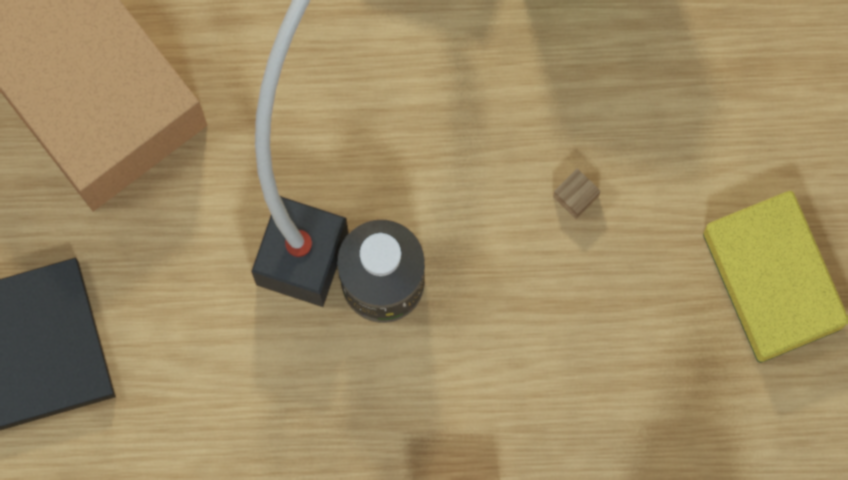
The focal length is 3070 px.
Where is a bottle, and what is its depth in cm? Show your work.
Location: (382, 270)
Edge pixels: (338, 271), (424, 271)
Size in pixels = 424 − 338 = 86 px
Physical size ≈ 6.5 cm
Distance from the camera = focal length × physical size / size in pixels = 3070 × 6.5 / 86 = 232.0 cm
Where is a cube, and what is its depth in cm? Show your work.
Location: (576, 193)
Edge pixels: (564, 206), (589, 181)
Size in pixels = √((589 − 564)² + (206 − 181)²) = 35 px
Physical size ≈ 2.9 cm
Distance from the camera = focal length × physical size / size in pixels = 3070 × 2.9 / 35 = 254.4 cm
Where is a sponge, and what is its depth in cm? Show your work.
Location: (775, 276)
Edge pixels: (746, 208), (804, 344)
Size in pixels = √((804 − 746)² + (344 − 208)²) = 148 px
Physical size ≈ 11.6 cm
Distance from the camera = focal length × physical size / size in pixels = 3070 × 11.6 / 148 = 240.6 cm
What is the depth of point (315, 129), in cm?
245.3
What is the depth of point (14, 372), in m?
2.40
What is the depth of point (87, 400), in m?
2.40
